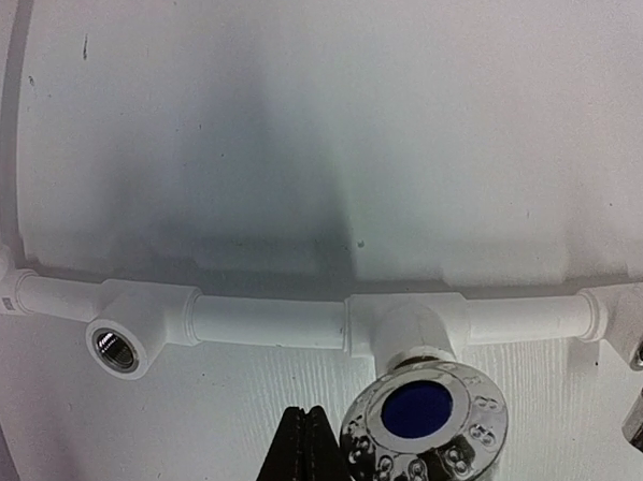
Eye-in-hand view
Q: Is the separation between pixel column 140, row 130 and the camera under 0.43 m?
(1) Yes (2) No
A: (1) Yes
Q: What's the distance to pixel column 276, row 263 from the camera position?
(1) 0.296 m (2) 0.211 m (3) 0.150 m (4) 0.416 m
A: (2) 0.211 m
